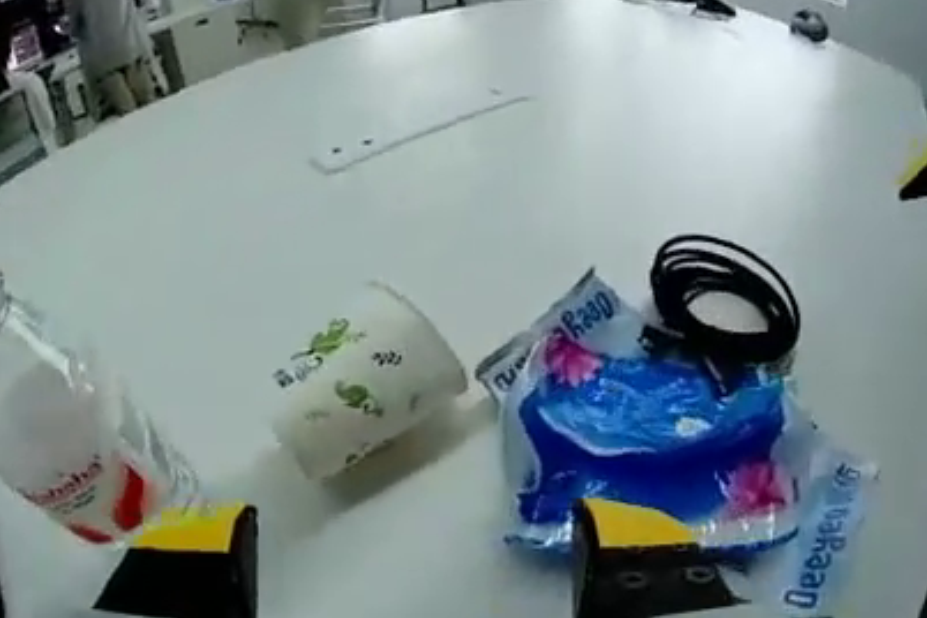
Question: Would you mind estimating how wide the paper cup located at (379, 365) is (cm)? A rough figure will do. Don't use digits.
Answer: eight centimetres

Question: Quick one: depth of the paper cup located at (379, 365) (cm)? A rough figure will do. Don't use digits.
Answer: twenty centimetres

